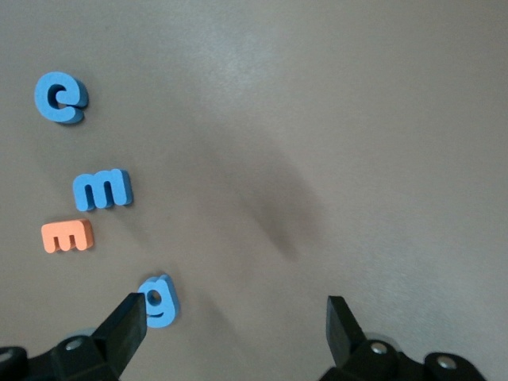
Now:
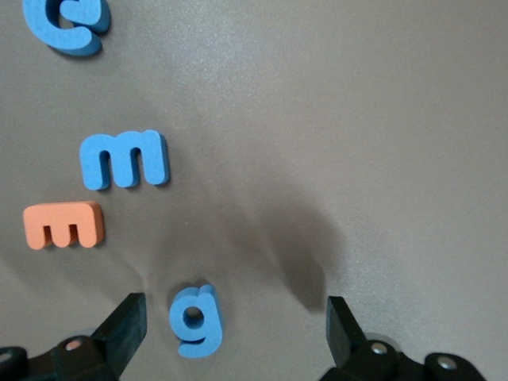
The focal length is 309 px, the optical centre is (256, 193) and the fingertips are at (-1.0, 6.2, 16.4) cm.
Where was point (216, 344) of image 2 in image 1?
[171, 317]
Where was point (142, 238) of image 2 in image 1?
[118, 242]
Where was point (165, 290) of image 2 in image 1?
[136, 279]
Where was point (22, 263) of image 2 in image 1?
[42, 263]
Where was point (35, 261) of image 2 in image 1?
[50, 261]
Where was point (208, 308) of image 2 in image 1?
[163, 290]
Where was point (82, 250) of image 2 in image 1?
[79, 252]
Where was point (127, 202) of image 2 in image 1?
[106, 218]
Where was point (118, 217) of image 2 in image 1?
[101, 228]
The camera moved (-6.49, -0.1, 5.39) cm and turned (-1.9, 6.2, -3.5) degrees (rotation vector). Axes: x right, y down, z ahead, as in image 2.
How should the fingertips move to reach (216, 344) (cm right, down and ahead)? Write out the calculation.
Same point in image 1: (171, 317)
Lens distortion: small
Corrected for the turn = (171, 317) rotated by (1.9, -6.2, 3.5) degrees = (128, 303)
Shift in x = 128 − 216 = -88 px
Pixels from centre = 128 − 256 = -128 px
Depth = (focal length × move right − pixels from centre × move ahead) / shift = (309 × (-6.49) − (-128) × 5.39) / (-88) = (-2005.41 − (-689.92)) / (-88) = -1315.49 / (-88) = 14.9 cm
Right of the camera = (x − centre x) × depth / focal length = (216 − 256) × 14.9 / 309 = -1.9 cm
Down from the camera = (y − centre y) × depth / focal length = (344 − 193) × 14.9 / 309 = 7.3 cm
Offset = (right, down, depth) − fingertips = (-1.9, 7.3, 14.9) − (-1.0, 6.2, 16.4) = (-0.9, 1.1, -1.5) cm
Would the fingertips close on that exact spot? yes
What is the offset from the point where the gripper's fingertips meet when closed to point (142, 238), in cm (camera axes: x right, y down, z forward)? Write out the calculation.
Same point in image 1: (118, 242)
Lens distortion: small
Corrected for the turn = (118, 242) rotated by (1.9, -6.2, 3.5) degrees = (74, 224)
Shift in x = 74 − 142 = -68 px
Pixels from centre = 74 − 256 = -182 px
Depth = (focal length × move right − pixels from centre × move ahead) / shift = (309 × (-6.49) − (-182) × 5.39) / (-68) = (-2005.41 − (-980.98)) / (-68) = -1024.43 / (-68) = 15.1 cm
Right of the camera = (x − centre x) × depth / focal length = (142 − 256) × 15.1 / 309 = -5.6 cm
Down from the camera = (y − centre y) × depth / focal length = (238 − 193) × 15.1 / 309 = 2.2 cm
Offset = (right, down, depth) − fingertips = (-5.6, 2.2, 15.1) − (-1.0, 6.2, 16.4) = (-4.6, -4.0, -1.3) cm
Would the fingertips close on that exact spot? no
